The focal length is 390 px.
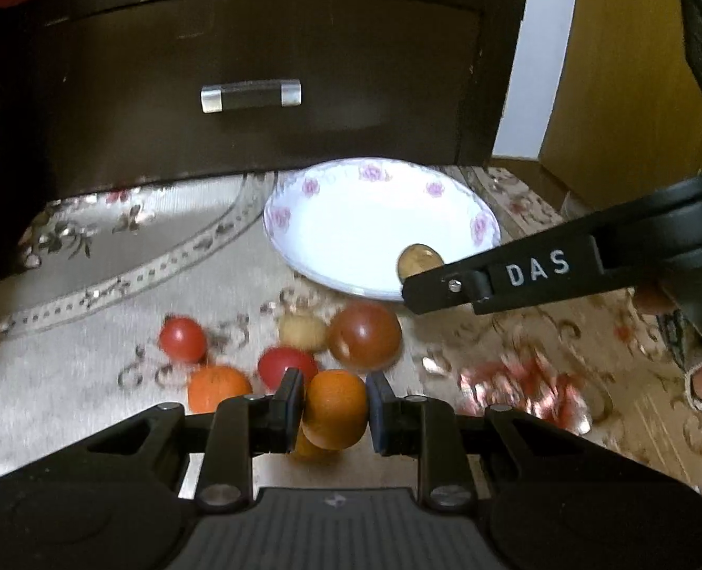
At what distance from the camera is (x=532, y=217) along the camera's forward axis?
0.366 meters

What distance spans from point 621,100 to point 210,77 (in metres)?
0.780

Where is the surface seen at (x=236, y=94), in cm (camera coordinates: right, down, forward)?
(-9.7, -16.5, 29.9)

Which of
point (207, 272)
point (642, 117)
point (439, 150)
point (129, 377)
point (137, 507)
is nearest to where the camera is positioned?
point (137, 507)

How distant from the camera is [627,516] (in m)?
0.045

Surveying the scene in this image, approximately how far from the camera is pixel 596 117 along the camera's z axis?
683 mm

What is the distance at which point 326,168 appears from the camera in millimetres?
341

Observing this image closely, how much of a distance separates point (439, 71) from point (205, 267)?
28.7 centimetres

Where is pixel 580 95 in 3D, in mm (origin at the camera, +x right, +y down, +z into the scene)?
(534, -434, 710)

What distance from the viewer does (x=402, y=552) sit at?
0.153 feet

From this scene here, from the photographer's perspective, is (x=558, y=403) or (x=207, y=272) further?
(x=207, y=272)

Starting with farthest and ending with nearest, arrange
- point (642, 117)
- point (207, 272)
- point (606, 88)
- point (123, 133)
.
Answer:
point (606, 88) → point (642, 117) → point (123, 133) → point (207, 272)

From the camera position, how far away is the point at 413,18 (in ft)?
0.976

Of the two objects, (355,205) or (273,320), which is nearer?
(273,320)

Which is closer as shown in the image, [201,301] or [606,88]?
[201,301]

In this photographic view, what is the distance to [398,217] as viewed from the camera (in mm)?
332

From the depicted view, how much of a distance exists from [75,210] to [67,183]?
37mm

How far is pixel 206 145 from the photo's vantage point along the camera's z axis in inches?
13.44

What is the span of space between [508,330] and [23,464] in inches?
12.60

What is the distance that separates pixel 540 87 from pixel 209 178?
0.820m

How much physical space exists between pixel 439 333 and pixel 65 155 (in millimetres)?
380

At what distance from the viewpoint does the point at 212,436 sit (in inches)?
3.11

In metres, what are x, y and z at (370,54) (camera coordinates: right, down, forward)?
(0.020, -0.213, 0.317)
